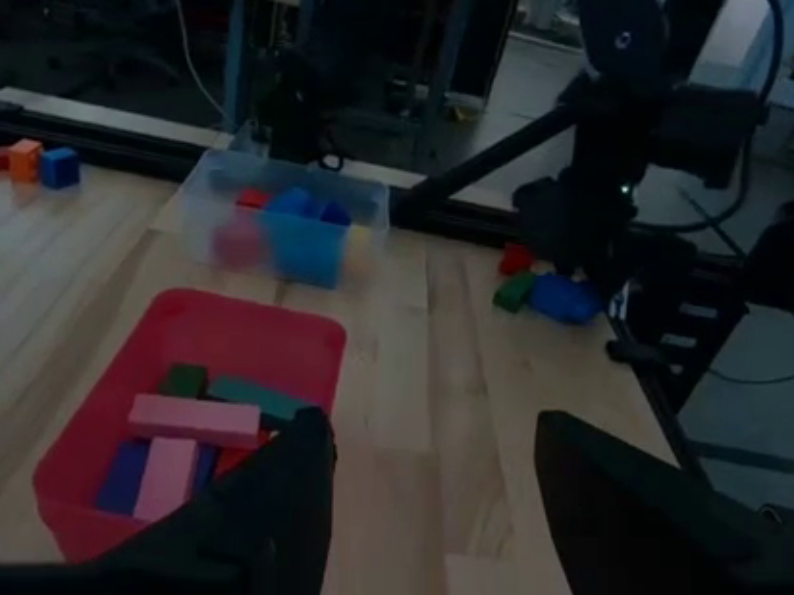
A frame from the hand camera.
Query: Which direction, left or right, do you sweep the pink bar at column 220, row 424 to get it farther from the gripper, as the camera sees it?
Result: Left.
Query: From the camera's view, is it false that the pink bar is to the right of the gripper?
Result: Yes.
